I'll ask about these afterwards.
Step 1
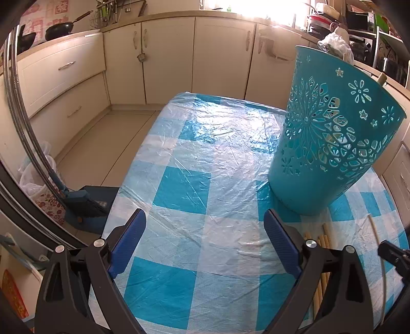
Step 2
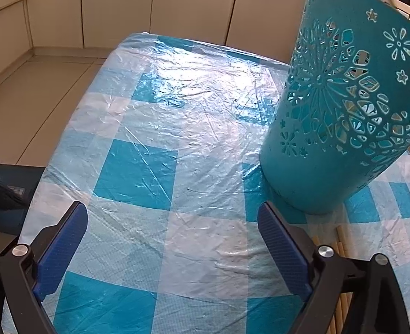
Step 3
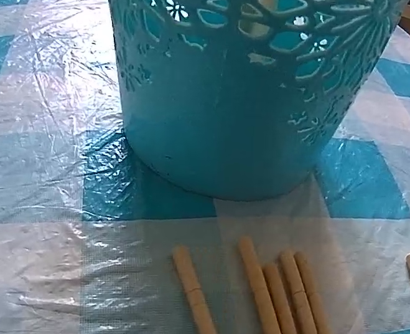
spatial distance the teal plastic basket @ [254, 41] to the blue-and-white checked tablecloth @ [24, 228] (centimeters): 11
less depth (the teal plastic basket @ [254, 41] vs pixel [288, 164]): teal plastic basket @ [254, 41]
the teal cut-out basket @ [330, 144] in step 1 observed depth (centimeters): 9
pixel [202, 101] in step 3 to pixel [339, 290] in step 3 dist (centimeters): 9
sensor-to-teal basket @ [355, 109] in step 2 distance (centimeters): 10
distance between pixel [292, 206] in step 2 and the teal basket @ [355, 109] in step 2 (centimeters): 10
